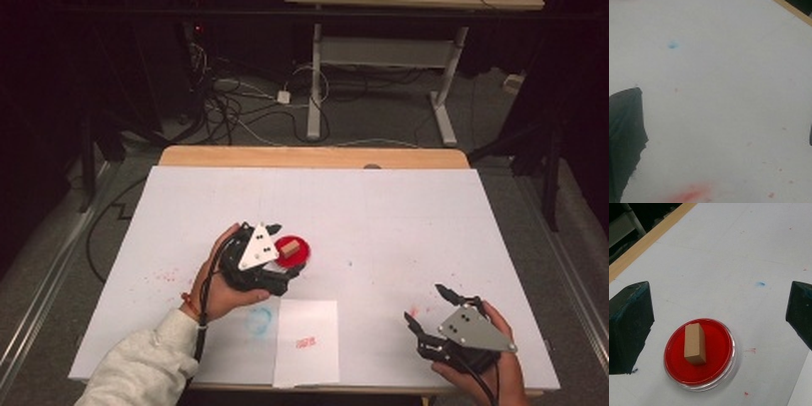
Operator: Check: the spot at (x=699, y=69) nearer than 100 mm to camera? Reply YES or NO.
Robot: NO
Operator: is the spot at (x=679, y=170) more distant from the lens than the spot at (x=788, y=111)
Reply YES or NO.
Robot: NO
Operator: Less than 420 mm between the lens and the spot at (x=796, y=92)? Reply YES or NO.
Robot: YES
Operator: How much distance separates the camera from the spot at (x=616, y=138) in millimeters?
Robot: 72 mm
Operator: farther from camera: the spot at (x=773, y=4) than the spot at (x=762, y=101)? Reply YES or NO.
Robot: YES
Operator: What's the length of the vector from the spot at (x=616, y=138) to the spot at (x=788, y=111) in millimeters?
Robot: 215 mm
